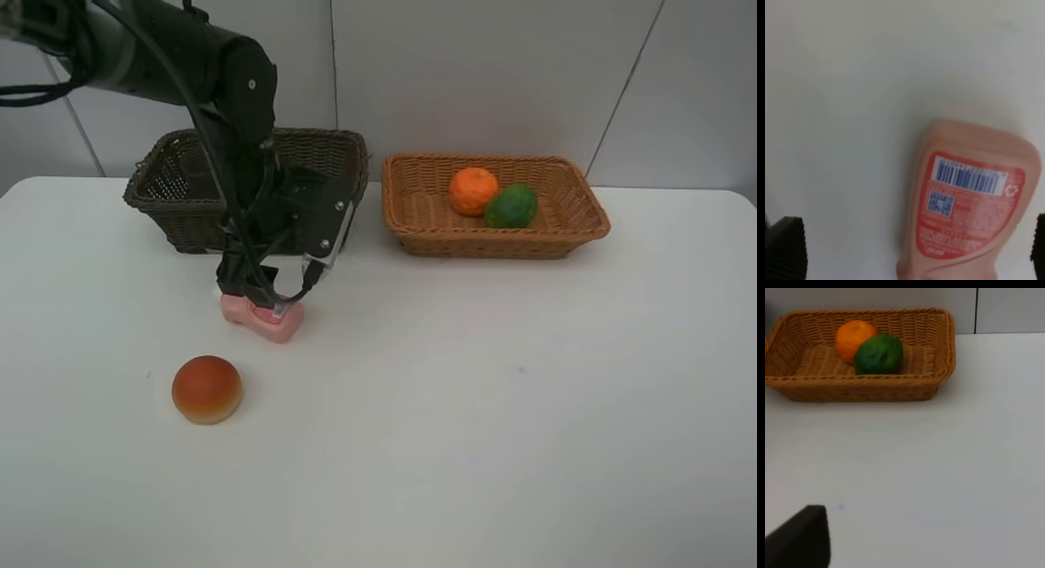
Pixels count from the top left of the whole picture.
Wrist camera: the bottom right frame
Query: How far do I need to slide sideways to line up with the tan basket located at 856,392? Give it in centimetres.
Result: Left: 11.1 cm.
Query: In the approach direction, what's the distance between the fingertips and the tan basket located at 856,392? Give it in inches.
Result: About 16.1 in.
